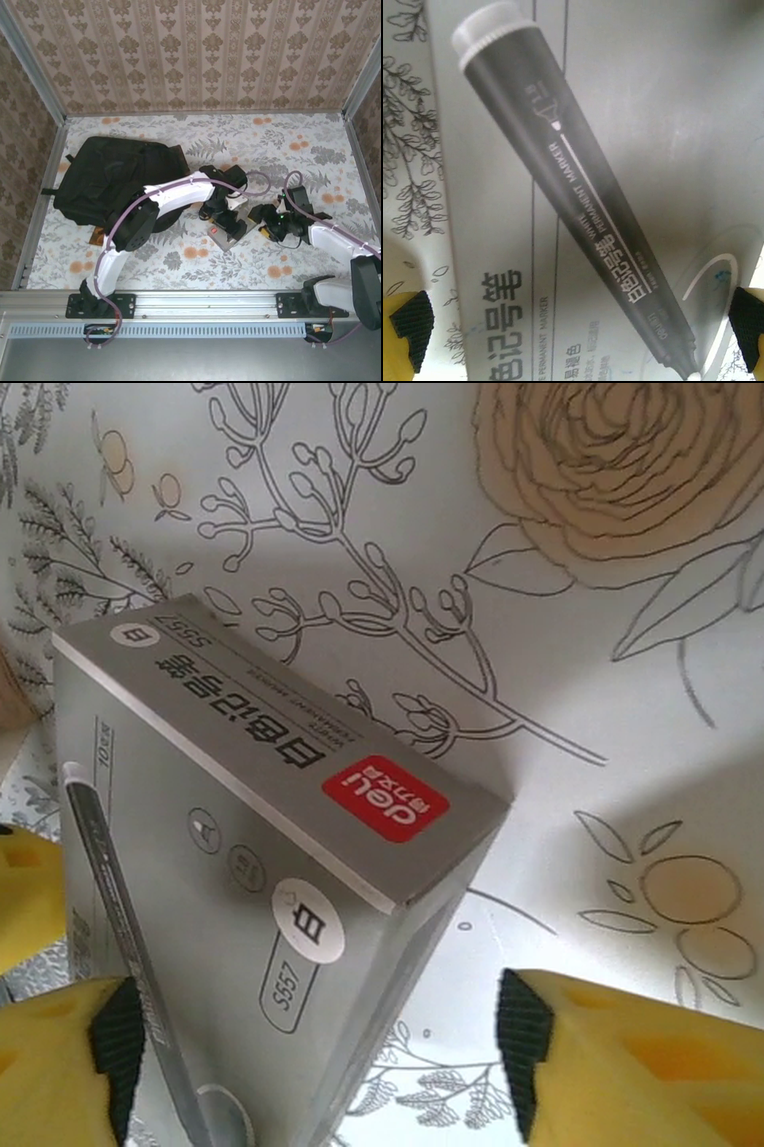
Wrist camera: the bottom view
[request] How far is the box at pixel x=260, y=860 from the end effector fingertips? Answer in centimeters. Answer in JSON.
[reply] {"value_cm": 2.3}
